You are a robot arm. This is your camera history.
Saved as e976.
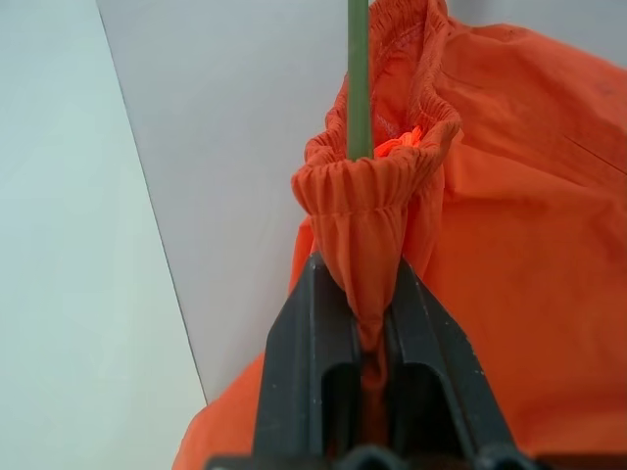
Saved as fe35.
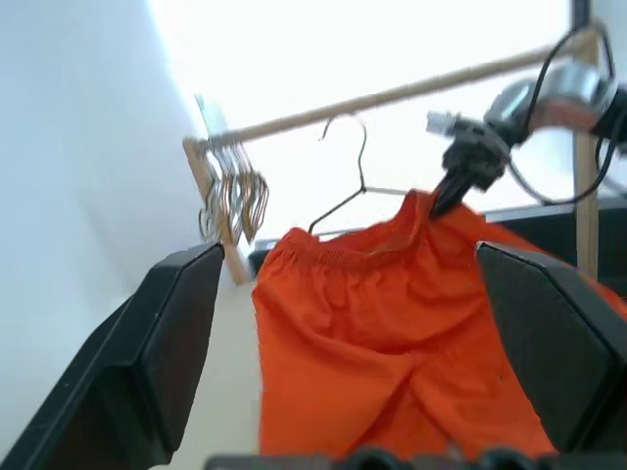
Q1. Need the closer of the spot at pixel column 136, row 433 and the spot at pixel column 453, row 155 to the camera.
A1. The spot at pixel column 136, row 433

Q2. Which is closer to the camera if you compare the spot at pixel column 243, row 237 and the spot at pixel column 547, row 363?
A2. The spot at pixel column 547, row 363

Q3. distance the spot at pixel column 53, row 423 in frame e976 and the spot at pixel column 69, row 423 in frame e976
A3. 0.019 m

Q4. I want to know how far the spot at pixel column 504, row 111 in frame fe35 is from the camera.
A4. 0.423 m

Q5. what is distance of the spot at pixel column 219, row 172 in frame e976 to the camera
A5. 0.330 m

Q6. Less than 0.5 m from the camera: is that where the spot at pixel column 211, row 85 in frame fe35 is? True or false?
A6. False

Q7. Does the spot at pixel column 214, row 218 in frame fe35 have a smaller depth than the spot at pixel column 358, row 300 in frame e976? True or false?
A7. False

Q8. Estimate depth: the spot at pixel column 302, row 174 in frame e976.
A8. 0.064 m

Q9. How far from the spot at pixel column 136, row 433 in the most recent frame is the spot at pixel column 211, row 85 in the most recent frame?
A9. 0.919 m

